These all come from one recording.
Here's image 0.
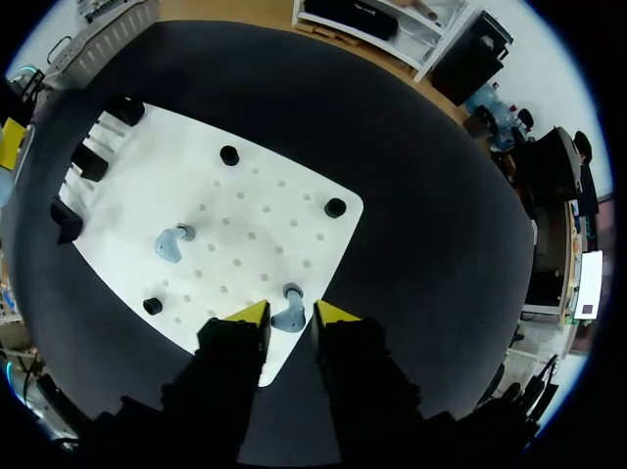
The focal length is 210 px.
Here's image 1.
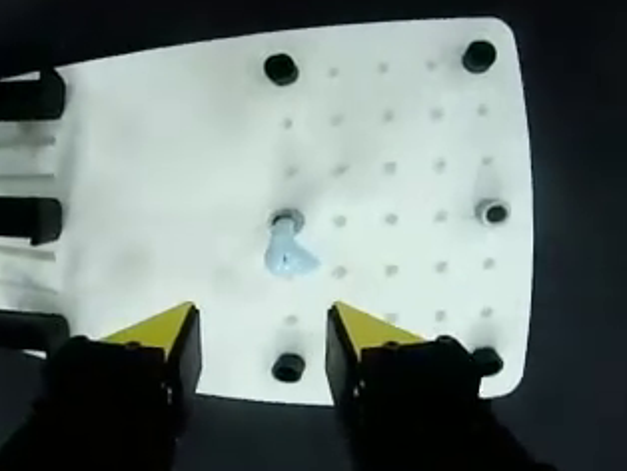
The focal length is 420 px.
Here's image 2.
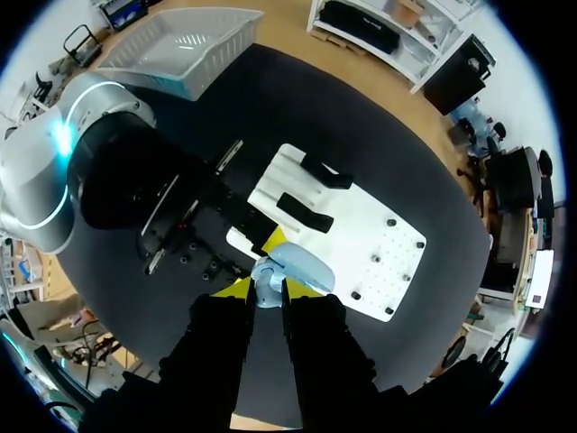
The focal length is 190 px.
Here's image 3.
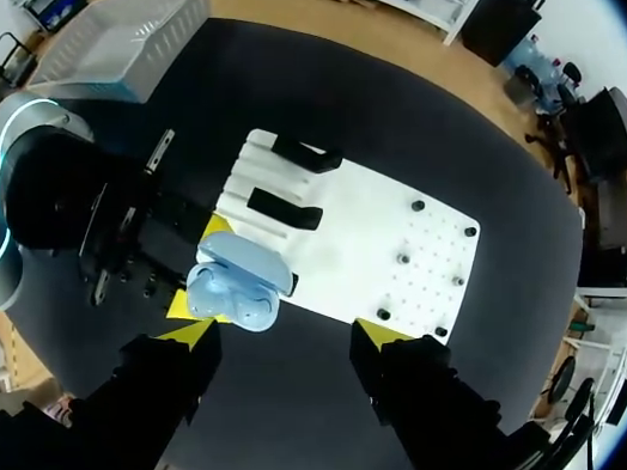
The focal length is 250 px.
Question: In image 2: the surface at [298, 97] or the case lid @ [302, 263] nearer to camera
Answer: case lid @ [302, 263]

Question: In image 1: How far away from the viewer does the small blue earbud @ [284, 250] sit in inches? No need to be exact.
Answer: 6

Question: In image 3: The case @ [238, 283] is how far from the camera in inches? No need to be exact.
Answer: 5

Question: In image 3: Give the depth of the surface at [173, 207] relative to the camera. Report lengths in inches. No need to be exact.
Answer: 5

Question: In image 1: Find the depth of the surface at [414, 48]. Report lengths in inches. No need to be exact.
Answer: 6

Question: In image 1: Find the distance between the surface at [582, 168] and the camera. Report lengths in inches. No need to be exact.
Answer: 6

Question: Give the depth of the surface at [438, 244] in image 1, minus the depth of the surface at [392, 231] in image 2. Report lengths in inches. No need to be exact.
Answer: -4

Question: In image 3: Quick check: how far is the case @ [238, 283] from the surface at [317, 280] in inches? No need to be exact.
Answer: 5

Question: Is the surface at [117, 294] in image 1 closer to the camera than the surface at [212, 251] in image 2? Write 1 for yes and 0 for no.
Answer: 0

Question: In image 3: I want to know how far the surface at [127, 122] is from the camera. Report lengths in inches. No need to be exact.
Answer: 10

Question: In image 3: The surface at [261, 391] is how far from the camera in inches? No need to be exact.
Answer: 9

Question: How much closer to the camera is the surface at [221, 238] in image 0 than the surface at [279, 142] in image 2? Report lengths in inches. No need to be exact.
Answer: 5

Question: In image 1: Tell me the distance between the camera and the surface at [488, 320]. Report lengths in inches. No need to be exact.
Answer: 6

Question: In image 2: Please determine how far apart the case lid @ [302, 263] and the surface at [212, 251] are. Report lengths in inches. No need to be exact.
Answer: 3

